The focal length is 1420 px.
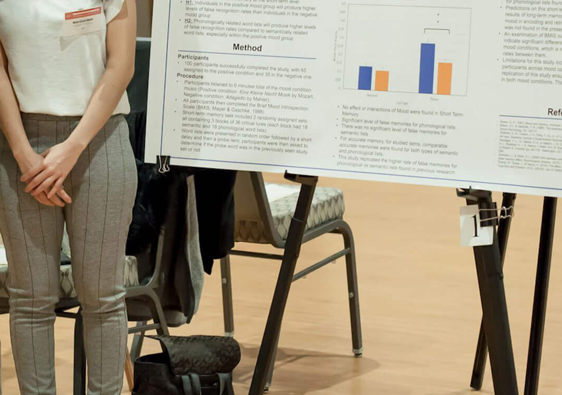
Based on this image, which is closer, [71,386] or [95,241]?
[95,241]

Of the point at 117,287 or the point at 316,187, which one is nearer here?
the point at 117,287

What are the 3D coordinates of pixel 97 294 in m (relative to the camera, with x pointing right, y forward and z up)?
(-0.39, 2.99, -0.20)

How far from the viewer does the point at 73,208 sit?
297cm

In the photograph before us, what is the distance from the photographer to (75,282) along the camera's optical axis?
3010mm

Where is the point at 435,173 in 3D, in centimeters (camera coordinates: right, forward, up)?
(30, 277, 5)

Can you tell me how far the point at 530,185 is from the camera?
8.87ft

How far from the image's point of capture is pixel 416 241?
516 cm

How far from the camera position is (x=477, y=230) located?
9.05 ft

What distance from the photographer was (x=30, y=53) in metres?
2.92

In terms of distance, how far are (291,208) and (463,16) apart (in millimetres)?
1167

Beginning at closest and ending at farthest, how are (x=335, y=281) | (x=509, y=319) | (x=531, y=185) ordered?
(x=531, y=185) < (x=509, y=319) < (x=335, y=281)

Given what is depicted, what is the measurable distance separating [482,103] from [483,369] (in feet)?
3.54

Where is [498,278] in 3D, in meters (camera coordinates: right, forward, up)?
(0.42, 2.79, -0.16)

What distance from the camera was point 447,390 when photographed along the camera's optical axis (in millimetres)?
3625

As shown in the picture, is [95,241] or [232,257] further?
[232,257]

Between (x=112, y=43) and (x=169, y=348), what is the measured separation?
70 centimetres

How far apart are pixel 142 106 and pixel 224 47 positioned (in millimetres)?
614

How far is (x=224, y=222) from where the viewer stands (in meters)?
3.37

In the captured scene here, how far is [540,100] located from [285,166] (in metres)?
0.52

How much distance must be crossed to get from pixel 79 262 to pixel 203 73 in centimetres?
48

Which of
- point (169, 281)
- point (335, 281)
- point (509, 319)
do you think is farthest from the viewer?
point (335, 281)

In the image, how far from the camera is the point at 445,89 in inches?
109
